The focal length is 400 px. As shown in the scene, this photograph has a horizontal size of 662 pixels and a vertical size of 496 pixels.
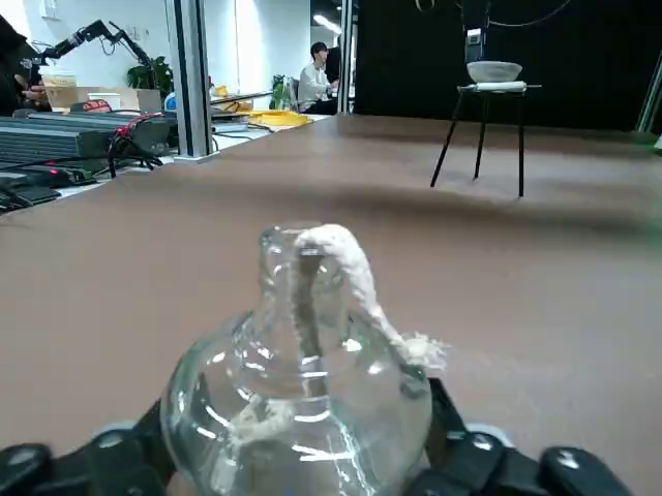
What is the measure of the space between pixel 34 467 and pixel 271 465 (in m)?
0.053

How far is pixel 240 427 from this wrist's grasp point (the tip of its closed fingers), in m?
0.054

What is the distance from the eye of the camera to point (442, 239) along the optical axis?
0.364m

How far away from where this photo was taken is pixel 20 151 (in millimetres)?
541

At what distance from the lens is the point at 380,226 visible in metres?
0.387

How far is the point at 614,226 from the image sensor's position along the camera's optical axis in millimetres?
417

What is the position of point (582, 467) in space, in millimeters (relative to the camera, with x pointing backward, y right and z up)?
(-87, 55, -47)

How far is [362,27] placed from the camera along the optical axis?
1.583m

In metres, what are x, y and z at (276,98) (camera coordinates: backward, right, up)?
(-1.492, -0.209, 0.579)

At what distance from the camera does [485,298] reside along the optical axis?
0.867 ft

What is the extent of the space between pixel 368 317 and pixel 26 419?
5.92 inches

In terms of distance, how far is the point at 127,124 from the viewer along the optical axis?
615mm

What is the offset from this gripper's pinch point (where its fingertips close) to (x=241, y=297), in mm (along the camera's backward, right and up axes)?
(-96, -49, 23)

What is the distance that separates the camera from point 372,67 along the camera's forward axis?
162.5cm

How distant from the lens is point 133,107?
44.89 inches

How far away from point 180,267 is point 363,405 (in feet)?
0.713

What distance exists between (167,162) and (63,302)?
0.434 metres

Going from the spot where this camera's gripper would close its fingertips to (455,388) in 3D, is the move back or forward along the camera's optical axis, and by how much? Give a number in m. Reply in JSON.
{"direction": "forward", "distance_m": 0.029}

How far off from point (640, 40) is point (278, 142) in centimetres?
136.8

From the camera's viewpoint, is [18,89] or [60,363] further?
[18,89]

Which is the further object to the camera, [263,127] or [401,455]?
[263,127]

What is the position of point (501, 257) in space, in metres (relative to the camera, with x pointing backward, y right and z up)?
(-0.328, 0.138, -0.003)

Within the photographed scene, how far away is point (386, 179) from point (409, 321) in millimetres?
378

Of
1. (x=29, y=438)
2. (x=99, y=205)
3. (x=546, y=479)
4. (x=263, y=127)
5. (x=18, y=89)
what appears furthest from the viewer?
(x=18, y=89)

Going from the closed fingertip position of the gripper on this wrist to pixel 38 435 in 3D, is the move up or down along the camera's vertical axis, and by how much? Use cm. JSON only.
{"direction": "down", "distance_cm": 1.8}

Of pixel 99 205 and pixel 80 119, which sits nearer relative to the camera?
pixel 99 205

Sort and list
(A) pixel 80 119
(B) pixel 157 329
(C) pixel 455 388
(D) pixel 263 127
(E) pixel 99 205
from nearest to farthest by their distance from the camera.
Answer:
1. (C) pixel 455 388
2. (B) pixel 157 329
3. (E) pixel 99 205
4. (A) pixel 80 119
5. (D) pixel 263 127
